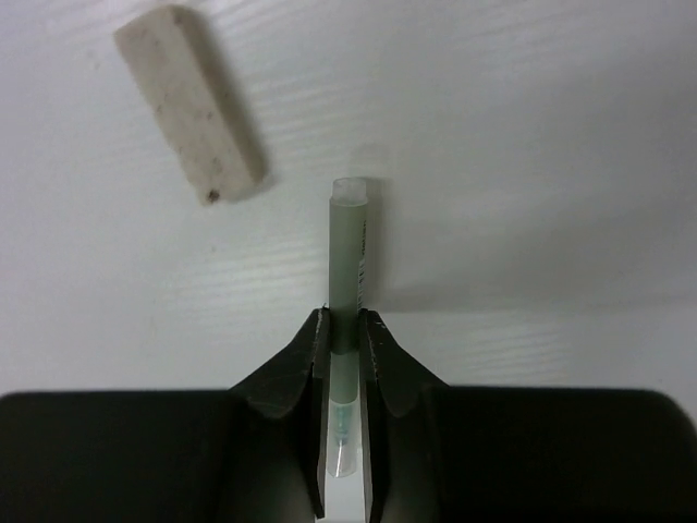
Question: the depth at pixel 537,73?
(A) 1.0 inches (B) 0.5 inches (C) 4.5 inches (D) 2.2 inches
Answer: C

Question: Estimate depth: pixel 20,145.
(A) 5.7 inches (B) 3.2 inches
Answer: A

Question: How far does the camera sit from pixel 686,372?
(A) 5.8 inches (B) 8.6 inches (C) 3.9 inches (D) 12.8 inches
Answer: A

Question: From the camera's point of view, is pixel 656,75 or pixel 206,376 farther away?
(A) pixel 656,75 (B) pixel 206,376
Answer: B

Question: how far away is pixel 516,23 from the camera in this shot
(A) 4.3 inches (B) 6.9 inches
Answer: A

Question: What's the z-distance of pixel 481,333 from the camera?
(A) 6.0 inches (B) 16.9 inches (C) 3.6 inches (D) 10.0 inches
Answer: A

